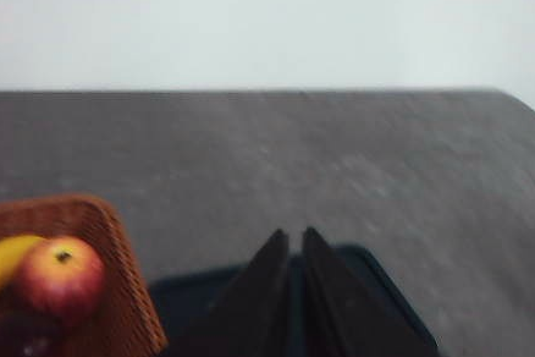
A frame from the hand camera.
(1) In which direction, right or left, would the dark maroon fruit @ 16,349 travel across the frame if it were brought toward the middle?
Solution: right
(2) Does the right half of the photo contain less or more of the dark maroon fruit @ 16,349 than the left half?
Solution: less
